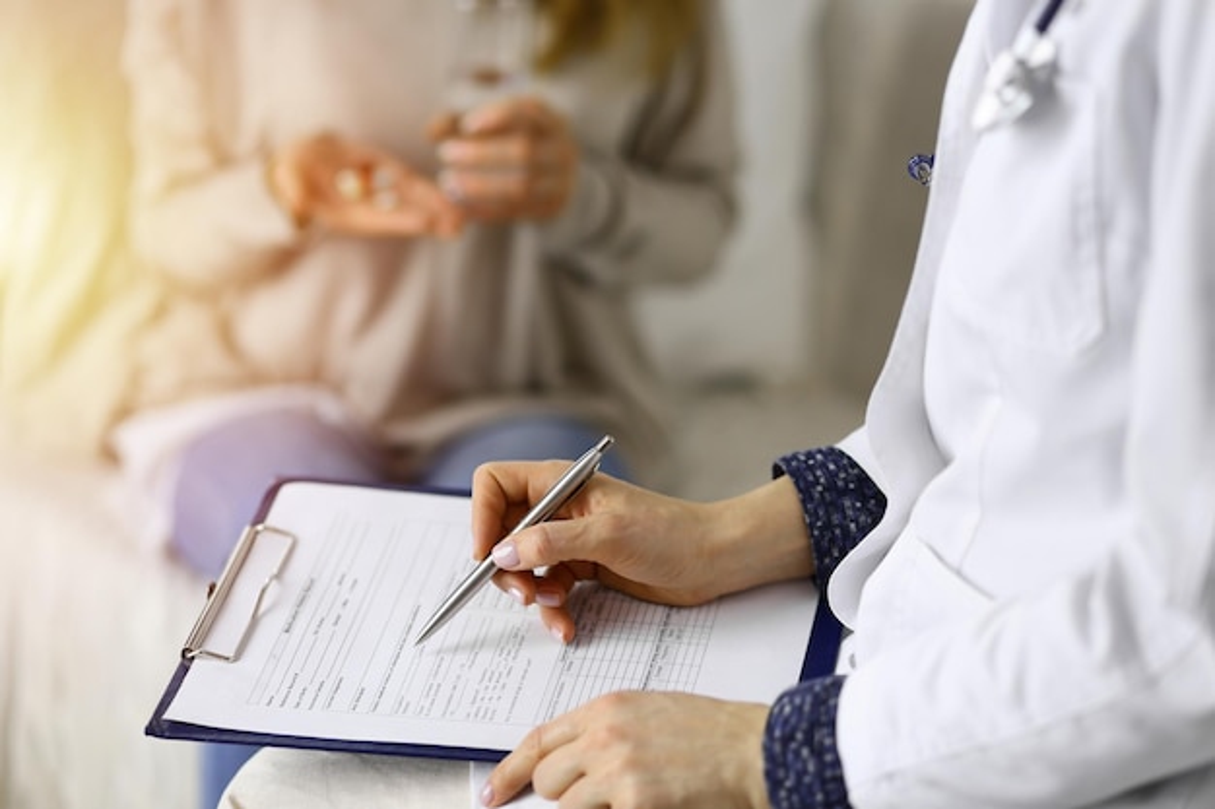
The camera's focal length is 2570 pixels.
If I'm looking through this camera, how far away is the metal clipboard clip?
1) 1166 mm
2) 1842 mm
1) 1166 mm
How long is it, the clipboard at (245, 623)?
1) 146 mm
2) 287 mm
2) 287 mm
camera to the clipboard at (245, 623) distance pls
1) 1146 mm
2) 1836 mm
1) 1146 mm
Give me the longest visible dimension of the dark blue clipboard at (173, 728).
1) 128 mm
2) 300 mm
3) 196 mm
2) 300 mm
